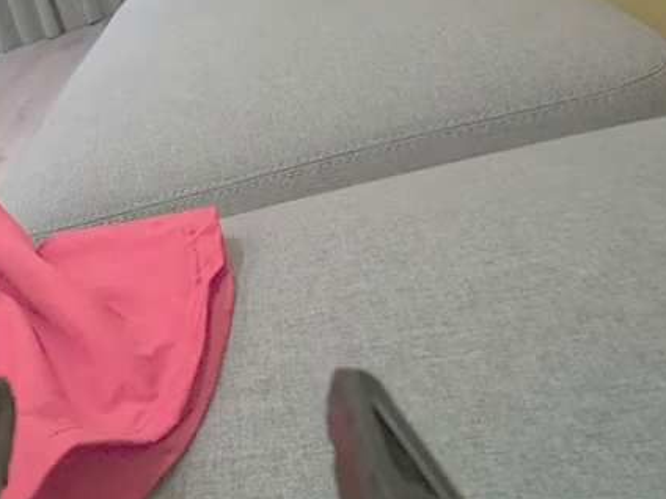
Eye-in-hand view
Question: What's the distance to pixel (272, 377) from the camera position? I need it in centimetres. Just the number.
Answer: 26.0

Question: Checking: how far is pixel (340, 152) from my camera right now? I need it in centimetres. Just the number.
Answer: 57.7

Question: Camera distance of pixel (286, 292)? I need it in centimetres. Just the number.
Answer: 31.3

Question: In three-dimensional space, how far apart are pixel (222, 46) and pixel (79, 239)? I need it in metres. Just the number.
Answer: 0.412

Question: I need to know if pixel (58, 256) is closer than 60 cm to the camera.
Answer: Yep

